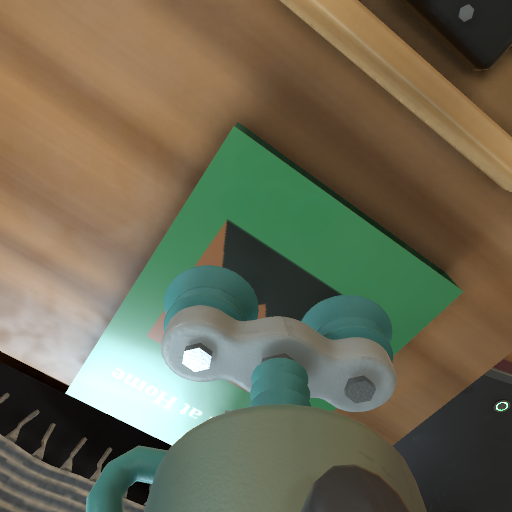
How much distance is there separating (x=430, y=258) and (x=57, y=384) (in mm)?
912

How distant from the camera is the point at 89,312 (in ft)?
0.78

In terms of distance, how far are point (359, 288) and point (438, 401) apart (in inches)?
4.88

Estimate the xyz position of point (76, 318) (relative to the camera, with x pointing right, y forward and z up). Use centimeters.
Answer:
(-11.6, 24.1, -4.0)

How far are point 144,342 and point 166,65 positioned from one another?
0.489 feet

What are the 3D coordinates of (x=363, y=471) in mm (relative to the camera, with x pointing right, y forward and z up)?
(13, 44, -25)

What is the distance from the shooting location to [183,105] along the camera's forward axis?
18.5cm

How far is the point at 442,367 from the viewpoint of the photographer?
0.25 metres

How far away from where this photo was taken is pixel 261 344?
4.14 inches

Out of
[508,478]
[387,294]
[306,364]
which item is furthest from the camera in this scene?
[508,478]

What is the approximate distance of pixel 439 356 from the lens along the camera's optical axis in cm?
24.2

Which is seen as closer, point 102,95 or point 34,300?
point 102,95

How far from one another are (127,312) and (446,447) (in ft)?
1.77

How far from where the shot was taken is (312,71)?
17.7cm

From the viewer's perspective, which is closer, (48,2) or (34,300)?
(48,2)

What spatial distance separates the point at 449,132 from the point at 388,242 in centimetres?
5.6

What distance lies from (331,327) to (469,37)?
13.0 cm

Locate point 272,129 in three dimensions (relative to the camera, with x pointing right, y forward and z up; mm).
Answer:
(8, 188, 64)

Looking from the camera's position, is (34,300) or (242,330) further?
(34,300)

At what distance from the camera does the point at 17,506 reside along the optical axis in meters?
0.58

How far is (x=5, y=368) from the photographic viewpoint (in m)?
0.80

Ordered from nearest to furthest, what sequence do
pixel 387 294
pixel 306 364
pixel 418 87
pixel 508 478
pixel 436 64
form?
pixel 306 364, pixel 418 87, pixel 436 64, pixel 387 294, pixel 508 478

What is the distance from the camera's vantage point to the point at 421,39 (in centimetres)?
16.4
